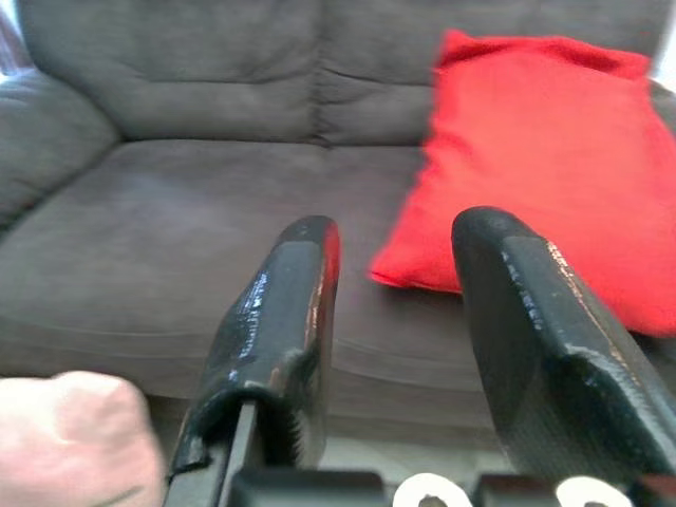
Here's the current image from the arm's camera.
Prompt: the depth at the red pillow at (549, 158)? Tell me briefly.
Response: Close to 56.6 cm.

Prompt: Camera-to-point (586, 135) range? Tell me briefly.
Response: Somewhere near 60.2 cm.

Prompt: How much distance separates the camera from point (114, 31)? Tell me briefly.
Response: Approximately 85.3 cm.

